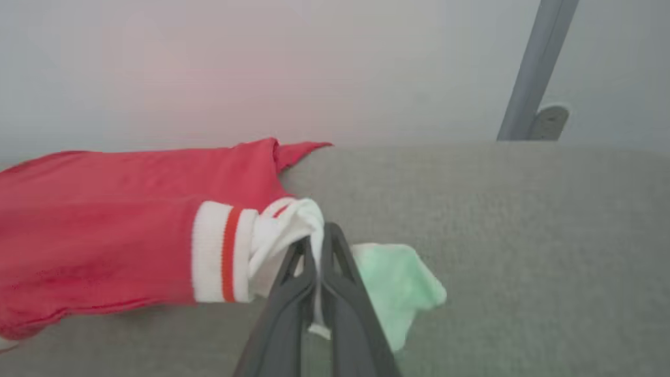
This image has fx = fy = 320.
farther item, the pale wall seen at 154,21 vs pixel 565,321 ... The pale wall seen at 154,21.
